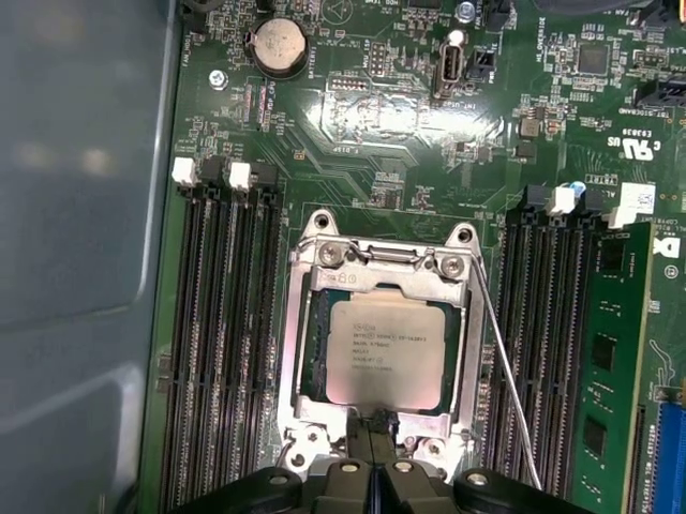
<question>Would a ruler show the chip at (385,348) as wider than 9 cm? (Y/N)</question>
<answer>N.</answer>
